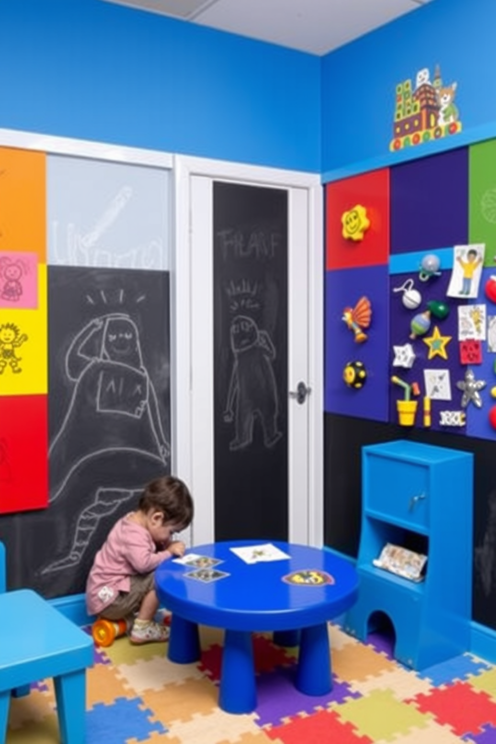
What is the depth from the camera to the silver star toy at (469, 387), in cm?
290.0
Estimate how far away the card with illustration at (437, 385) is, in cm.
304.3
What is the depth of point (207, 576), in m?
2.604
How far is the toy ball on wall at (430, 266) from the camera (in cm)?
299.2
